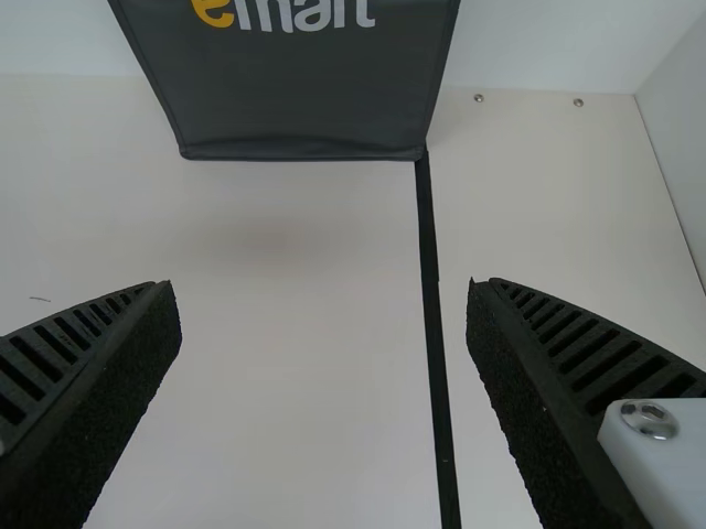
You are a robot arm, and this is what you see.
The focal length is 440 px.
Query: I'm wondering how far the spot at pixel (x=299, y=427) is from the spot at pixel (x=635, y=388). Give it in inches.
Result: I get 14.4 inches.
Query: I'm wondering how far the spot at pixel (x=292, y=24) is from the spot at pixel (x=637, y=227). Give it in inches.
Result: I get 17.7 inches.
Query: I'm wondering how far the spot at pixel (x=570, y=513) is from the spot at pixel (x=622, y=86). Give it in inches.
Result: I get 27.4 inches.
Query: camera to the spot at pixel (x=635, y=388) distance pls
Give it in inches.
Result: About 2.9 inches from the camera.
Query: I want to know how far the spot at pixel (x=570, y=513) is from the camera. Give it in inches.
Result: I'd estimate 2.5 inches.
